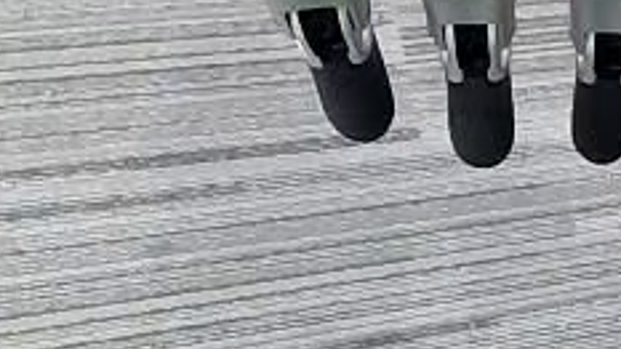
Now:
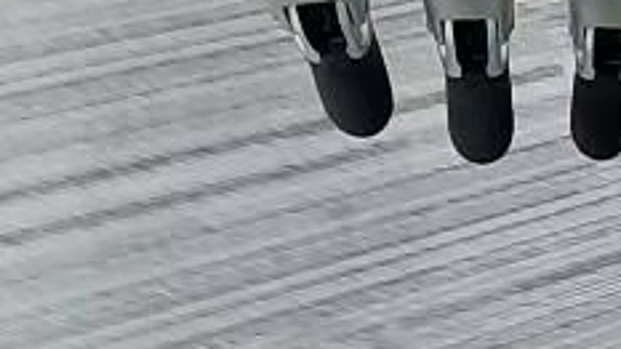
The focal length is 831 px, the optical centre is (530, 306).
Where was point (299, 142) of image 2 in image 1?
[133, 176]
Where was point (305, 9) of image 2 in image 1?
on the gripper
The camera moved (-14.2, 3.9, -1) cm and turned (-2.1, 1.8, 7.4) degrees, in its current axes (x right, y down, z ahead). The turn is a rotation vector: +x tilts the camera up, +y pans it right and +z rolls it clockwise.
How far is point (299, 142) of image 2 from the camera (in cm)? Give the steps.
Match in image 1: (133, 176)
Lens distortion: small
Corrected for the turn = (133, 176) rotated by (2.1, -1.8, -7.4) degrees = (82, 198)
Parallax in x = 82 - 299 = -217 px
Pixels from centre = 82 - 530 = -448 px
Depth = (focal length * move right - pixels from centre * move ahead) / parallax = (831 * (-14.2) - (-448) * (-1)) / (-217) = (-11800.2 - 448) / (-217) = -12248.2 / (-217) = 56.4 cm
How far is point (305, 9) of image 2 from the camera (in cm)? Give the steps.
Match in image 1: it moves with the camera, so can't triangulate
Estimated depth: about 14.0 cm
